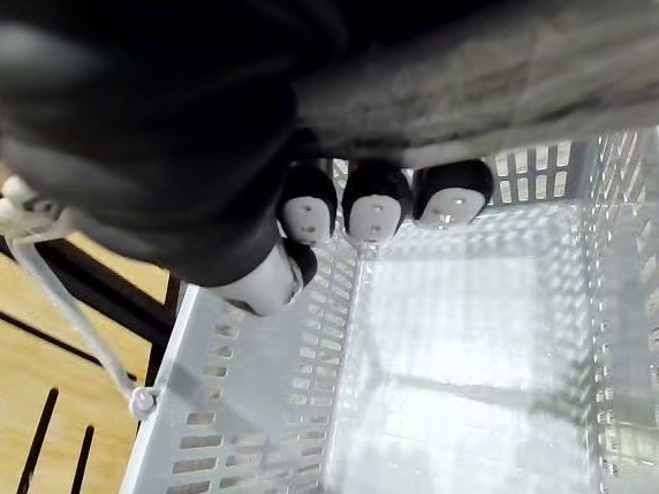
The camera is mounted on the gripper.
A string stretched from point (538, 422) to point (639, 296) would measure 5.9 inches.
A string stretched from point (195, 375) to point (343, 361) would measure 7.4 inches.
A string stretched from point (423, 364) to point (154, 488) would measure 9.1 inches.
